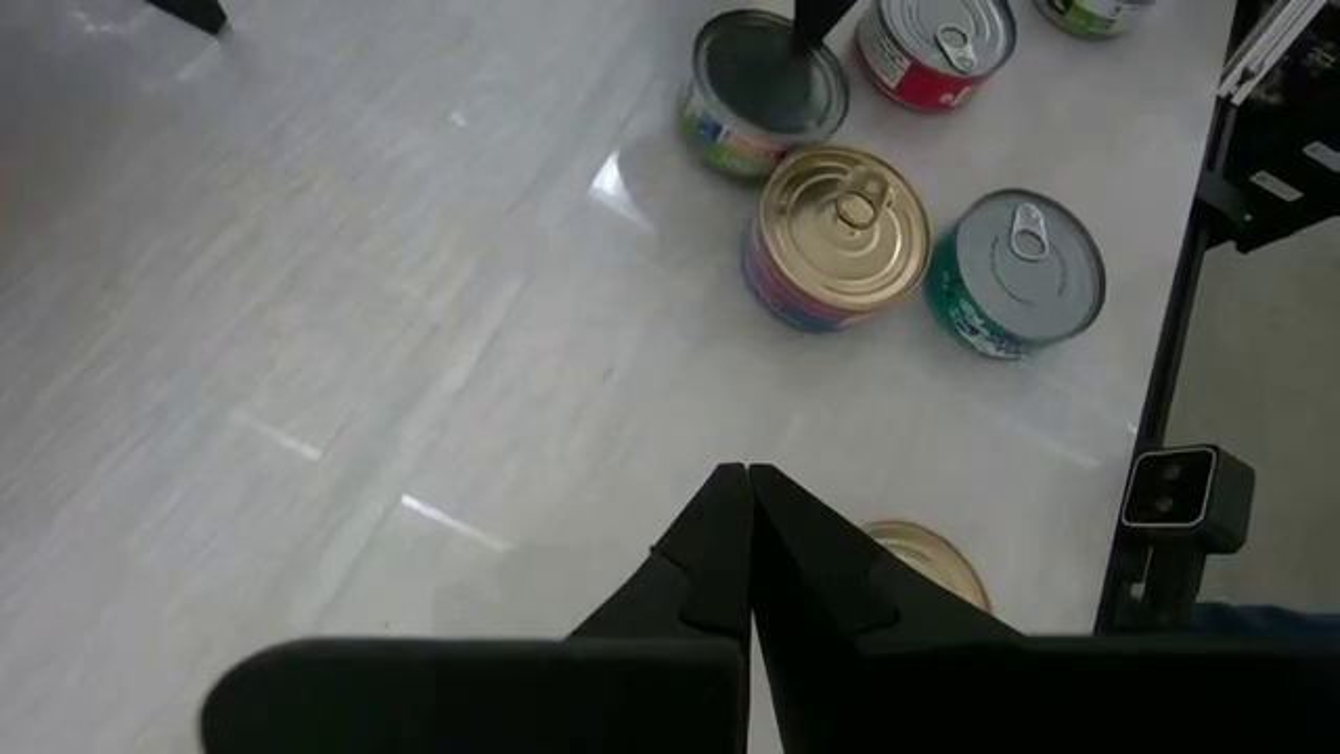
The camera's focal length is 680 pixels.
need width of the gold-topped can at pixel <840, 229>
0.09 m
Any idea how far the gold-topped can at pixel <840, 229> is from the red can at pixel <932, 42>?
0.15 m
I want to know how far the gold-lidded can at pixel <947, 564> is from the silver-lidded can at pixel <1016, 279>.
0.16 m
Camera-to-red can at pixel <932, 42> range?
0.38 m
